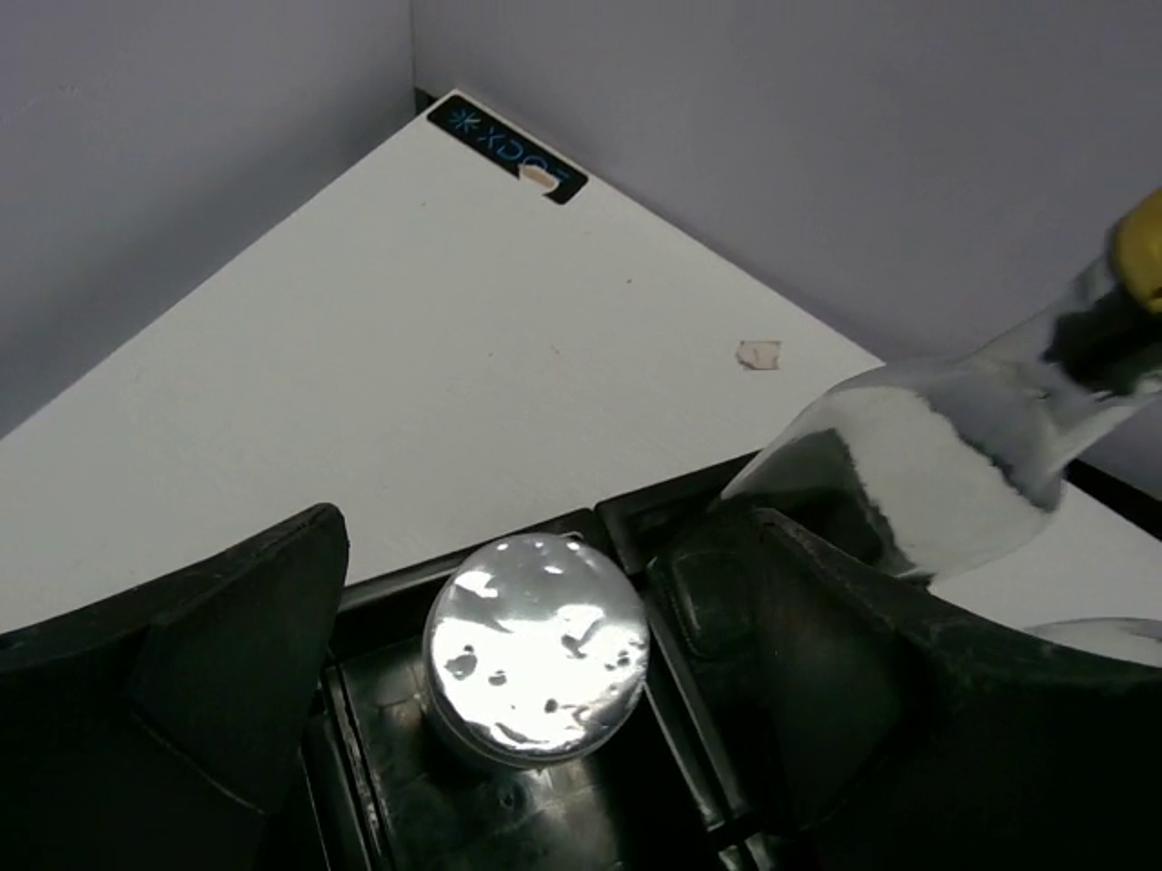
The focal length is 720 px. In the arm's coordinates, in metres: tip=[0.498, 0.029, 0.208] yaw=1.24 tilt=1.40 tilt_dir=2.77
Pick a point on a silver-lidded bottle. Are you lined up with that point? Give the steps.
Silver-lidded bottle: at (534, 645)
Where the gripper would land if lowered straight down: (511, 582)
Offset right in the picture ≈ 0.007 m
Offset up in the picture ≈ -0.015 m
Picture right, in the arm's axes = (cos(yaw), sin(yaw)) = (cos(1.24), sin(1.24)) = (0.325, 0.946)
Picture up, in the arm's axes = (-sin(yaw), cos(yaw)) = (-0.946, 0.325)
Move = offset right × picture right + offset up × picture up = 0.007 × (0.325, 0.946) + (-0.015) × (-0.946, 0.325) = (0.016, 0.002) m
Goal = tip + move = (0.498, 0.029) + (0.016, 0.002) = (0.514, 0.031) m
Distance to move = √(0.016² + 0.002²) = 0.016 m
Lined up (within 0.02 m)? 0.016 < 0.02, so yes
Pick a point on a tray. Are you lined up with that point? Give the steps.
Tray: at (627, 508)
Where the gripper would land if lowered straight down: (511, 582)
Offset right in the picture ≈ 0.054 m
Offset up in the picture ≈ 0.056 m
Picture right, in the arm's axes = (cos(yaw), sin(yaw)) = (cos(1.24), sin(1.24)) = (0.325, 0.946)
Picture up, in the arm's axes = (-sin(yaw), cos(yaw)) = (-0.946, 0.325)
Move = offset right × picture right + offset up × picture up = 0.054 × (0.325, 0.946) + 0.056 × (-0.946, 0.325) = (-0.035, 0.069) m
Goal = tip + move = (0.498, 0.029) + (-0.035, 0.069) = (0.463, 0.098) m
Distance to move = √((-0.035)² + 0.069²) = 0.077 m
Lined up (within 0.02 m)? 0.077 ≥ 0.02, so no
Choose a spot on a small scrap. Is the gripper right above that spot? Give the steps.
Small scrap: at (758, 354)
Where the gripper would land if lowered straight down: (511, 582)
Offset right in the picture ≈ 0.161 m
Offset up in the picture ≈ 0.196 m
Picture right, in the arm's axes = (cos(yaw), sin(yaw)) = (cos(1.24), sin(1.24)) = (0.325, 0.946)
Picture up, in the arm's axes = (-sin(yaw), cos(yaw)) = (-0.946, 0.325)
Move = offset right × picture right + offset up × picture up = 0.161 × (0.325, 0.946) + 0.196 × (-0.946, 0.325) = (-0.133, 0.216) m
Goal = tip + move = (0.498, 0.029) + (-0.133, 0.216) = (0.365, 0.245) m
Distance to move = √((-0.133)² + 0.216²) = 0.254 m
Lined up (within 0.02 m)? 0.254 ≥ 0.02, so no
